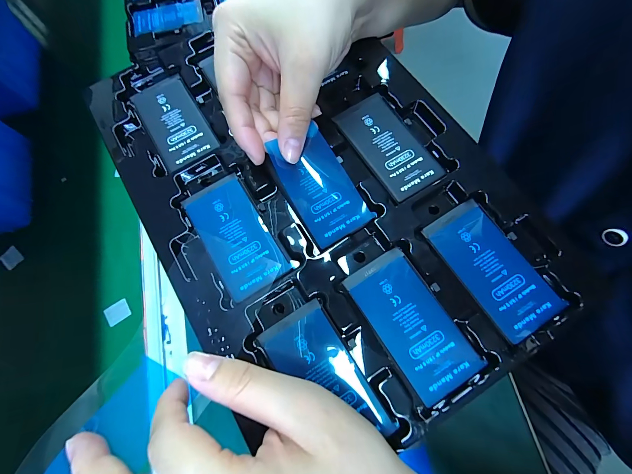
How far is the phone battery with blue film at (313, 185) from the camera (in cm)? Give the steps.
Opposite edges: (274, 139), (339, 241)
True size: about 8.2 cm
Size in the image = sqrt((339 - 274)^2 + (241 - 139)^2) = 121 px
Focal length: about 290 px
Distance from the camera = focal length * true size / size in the image = 290 * 8.2 / 121 = 19.7 cm
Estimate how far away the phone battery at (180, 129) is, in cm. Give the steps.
Opposite edges: (154, 84), (195, 160)
True size: about 6.8 cm
Size in the image = sqrt((195 - 154)^2 + (160 - 84)^2) = 86 px
Distance from the camera = focal length * true size / size in the image = 290 * 6.8 / 86 = 22.9 cm
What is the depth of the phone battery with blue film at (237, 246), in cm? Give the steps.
Opposite edges: (205, 188), (266, 287)
True size: about 7.9 cm
Size in the image = sqrt((266 - 205)^2 + (287 - 188)^2) = 116 px
Distance from the camera = focal length * true size / size in the image = 290 * 7.9 / 116 = 19.8 cm
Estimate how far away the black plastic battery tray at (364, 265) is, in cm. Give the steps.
Opposite edges: (158, 50), (474, 397)
True size: about 33.4 cm
Size in the image = sqrt((474 - 158)^2 + (397 - 50)^2) = 469 px
Distance from the camera = focal length * true size / size in the image = 290 * 33.4 / 469 = 20.7 cm
